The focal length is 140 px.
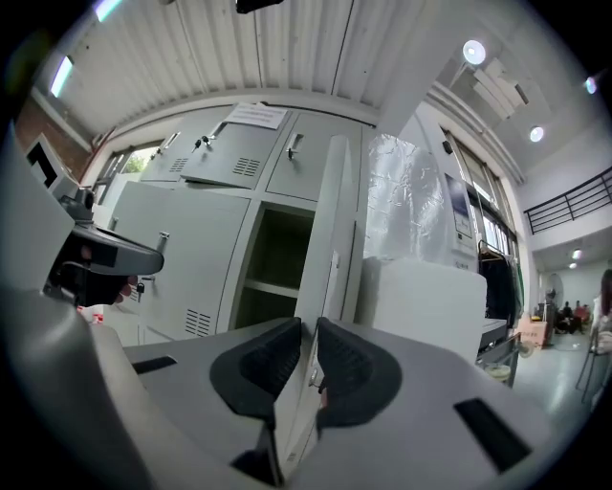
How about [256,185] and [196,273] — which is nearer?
[196,273]

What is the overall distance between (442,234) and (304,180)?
61.2 centimetres

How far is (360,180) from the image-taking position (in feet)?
1.364

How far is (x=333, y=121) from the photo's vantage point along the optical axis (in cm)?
47.6

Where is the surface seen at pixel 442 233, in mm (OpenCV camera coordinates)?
(571, -58, 500)

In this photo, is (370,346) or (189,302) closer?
(370,346)

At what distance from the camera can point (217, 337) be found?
2.45 inches

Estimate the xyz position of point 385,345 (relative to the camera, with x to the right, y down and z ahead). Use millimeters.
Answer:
(38, 50, 61)

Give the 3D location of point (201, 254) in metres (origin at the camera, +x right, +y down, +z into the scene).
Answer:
(-0.278, 0.017, 0.318)

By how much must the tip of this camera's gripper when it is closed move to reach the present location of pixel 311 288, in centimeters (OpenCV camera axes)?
(0.8, -1.8, 1.4)

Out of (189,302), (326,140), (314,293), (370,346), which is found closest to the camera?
(370,346)

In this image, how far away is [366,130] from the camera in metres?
0.481

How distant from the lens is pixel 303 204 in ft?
1.244

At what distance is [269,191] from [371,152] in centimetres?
49.1

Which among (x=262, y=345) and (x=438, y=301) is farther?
(x=438, y=301)

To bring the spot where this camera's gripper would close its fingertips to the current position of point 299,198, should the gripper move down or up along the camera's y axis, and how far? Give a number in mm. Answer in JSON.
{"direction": "up", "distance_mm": 186}

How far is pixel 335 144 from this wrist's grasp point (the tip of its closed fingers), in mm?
187

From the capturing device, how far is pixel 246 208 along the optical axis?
359 millimetres

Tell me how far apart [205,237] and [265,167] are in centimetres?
26.3

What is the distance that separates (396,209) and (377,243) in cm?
16.5

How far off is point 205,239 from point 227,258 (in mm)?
83

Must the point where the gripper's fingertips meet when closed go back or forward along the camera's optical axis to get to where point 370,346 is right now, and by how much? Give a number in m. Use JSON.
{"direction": "back", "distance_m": 0.045}

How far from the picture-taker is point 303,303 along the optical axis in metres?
0.119

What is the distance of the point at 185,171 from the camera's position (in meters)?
0.335

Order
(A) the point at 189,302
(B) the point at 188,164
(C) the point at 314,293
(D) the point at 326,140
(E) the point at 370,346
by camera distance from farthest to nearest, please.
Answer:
(D) the point at 326,140, (B) the point at 188,164, (A) the point at 189,302, (C) the point at 314,293, (E) the point at 370,346

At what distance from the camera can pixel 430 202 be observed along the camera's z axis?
528 mm

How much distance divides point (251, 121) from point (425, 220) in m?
0.784
